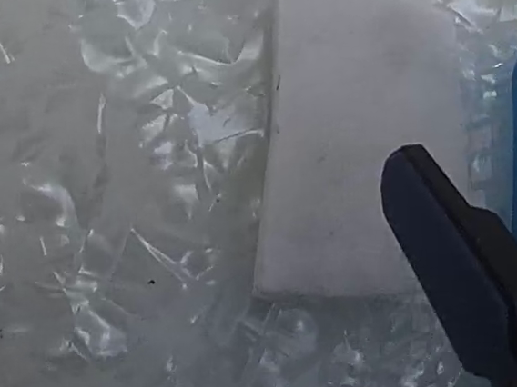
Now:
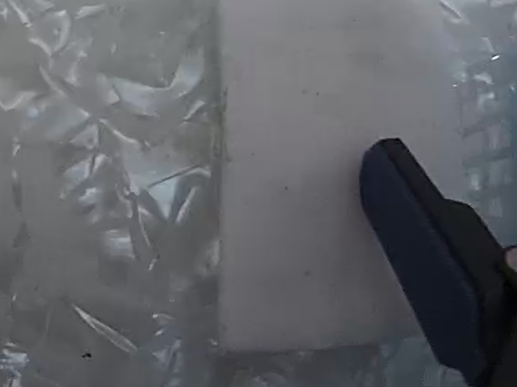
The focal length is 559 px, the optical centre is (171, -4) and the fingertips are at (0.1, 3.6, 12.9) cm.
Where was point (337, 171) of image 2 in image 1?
[362, 147]
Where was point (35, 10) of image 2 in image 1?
out of view
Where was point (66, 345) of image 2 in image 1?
[134, 273]
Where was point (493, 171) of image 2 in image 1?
[490, 158]
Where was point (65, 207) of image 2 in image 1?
[141, 156]
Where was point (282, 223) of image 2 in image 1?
[317, 183]
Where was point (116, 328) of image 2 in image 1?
[177, 260]
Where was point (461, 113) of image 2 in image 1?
[467, 108]
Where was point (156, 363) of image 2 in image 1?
[207, 292]
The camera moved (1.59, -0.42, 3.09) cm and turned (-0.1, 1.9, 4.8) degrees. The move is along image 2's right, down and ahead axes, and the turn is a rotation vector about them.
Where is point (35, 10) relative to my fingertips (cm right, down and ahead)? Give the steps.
Match in image 1: out of view, so can't triangulate
Depth ≈ 15.0 cm
Right of the camera = (x − centre x) × depth / focal length = (35 − 171) × 15.0 / 559 = -3.6 cm
Down from the camera = (y − centre y) × depth / focal length = (10 − (-4)) × 15.0 / 559 = 0.4 cm
From the fingertips = (right, down, depth) − fingertips = (-3.6, 0.4, 15.0) − (0.1, 3.6, 12.9) = (-3.7, -3.2, 2.1) cm
Would closing now pinch that exact spot? no
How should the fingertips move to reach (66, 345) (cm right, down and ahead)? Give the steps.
Match in image 1: (134, 273)
Lens distortion: too large to triangulate
Depth ≈ 11.2 cm
Right of the camera ≈ -2.5 cm
Down from the camera ≈ 8.3 cm
From the fingertips = (right, down, depth) − fingertips = (-2.5, 8.3, 11.2) − (0.1, 3.6, 12.9) = (-2.6, 4.7, -1.7) cm
Would closing now pinch that exact spot? no
